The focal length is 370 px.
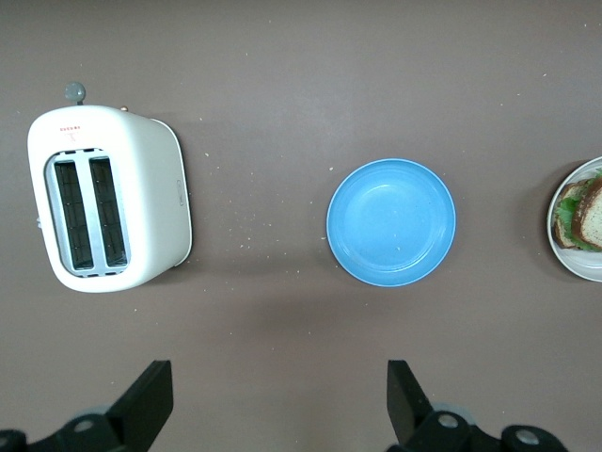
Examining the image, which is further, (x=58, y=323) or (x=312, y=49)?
(x=58, y=323)

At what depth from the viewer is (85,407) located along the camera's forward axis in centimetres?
64.1

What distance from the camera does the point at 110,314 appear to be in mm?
615

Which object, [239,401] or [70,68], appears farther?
[239,401]

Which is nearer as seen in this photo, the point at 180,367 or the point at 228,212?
the point at 228,212

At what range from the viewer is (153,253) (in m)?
0.446

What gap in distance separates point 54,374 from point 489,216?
786 millimetres

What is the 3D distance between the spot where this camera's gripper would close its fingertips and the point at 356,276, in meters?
0.421

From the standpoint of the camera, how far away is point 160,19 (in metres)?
0.544

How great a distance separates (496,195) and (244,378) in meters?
0.515

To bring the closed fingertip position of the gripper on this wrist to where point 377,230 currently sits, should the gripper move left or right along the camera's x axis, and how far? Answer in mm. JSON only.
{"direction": "right", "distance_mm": 127}

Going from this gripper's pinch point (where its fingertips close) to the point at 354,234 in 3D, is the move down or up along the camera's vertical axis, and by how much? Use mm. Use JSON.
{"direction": "up", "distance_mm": 56}

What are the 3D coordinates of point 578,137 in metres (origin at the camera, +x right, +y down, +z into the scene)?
(0.423, -0.143, 0.558)

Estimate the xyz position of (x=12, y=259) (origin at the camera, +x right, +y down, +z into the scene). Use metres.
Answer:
(-0.486, 0.049, 0.602)

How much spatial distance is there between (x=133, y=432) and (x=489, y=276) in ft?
1.956

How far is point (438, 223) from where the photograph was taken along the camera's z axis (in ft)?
1.867

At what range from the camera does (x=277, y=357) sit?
62.1cm

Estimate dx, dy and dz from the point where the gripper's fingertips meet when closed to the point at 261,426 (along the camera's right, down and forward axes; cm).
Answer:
(-6.4, 28.4, 47.6)

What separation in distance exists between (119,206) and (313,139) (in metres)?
0.293

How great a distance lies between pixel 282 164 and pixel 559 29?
0.455 meters

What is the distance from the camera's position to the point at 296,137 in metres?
0.566

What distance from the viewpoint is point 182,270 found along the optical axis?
601 millimetres

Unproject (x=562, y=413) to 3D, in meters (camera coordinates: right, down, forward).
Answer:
(0.447, 0.318, 0.625)

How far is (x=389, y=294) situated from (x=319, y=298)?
0.116 metres

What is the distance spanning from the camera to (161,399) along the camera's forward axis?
0.460 feet
